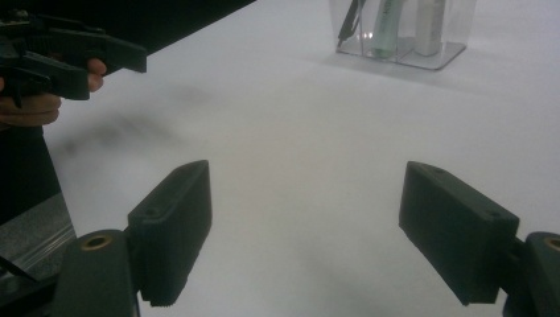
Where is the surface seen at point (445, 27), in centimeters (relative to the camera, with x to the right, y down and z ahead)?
(13.9, -11.0, 23.7)

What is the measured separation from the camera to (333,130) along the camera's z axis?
0.787 feet

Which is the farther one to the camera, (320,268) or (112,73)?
(112,73)

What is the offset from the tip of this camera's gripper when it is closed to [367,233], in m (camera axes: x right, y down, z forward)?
(0.042, 0.036, 0.052)

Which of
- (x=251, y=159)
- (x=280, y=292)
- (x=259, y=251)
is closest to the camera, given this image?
(x=280, y=292)

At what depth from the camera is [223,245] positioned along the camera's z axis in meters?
0.182

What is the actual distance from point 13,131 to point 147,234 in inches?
12.12

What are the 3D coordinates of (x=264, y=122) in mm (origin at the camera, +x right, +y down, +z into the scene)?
(-14, -34, 273)

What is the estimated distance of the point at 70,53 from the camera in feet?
0.865

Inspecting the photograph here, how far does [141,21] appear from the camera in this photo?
0.925 m

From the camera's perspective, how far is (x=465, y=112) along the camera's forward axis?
0.712 feet

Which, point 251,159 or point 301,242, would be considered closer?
point 301,242

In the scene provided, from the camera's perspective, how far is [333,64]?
1.069 ft

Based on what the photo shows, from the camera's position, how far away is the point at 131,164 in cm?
27.4

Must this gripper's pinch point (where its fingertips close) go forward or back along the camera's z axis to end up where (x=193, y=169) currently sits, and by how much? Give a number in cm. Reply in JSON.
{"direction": "back", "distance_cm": 2.1}

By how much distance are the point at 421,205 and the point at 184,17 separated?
1043mm

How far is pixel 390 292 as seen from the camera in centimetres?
13.9

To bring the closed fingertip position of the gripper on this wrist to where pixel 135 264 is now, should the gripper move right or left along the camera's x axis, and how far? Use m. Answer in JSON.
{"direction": "left", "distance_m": 0.042}

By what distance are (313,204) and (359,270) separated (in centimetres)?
5.2

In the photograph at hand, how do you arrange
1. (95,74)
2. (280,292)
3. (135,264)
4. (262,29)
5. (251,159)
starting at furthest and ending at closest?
(262,29)
(95,74)
(251,159)
(280,292)
(135,264)

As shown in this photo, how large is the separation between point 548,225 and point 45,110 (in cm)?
38.6

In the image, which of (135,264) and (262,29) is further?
(262,29)

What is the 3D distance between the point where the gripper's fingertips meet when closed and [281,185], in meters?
0.097

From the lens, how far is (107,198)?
9.62 inches

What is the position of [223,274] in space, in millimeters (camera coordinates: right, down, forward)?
(-33, 68, 168)

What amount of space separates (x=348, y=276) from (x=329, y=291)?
0.48 inches

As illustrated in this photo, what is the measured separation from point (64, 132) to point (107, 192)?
173 millimetres
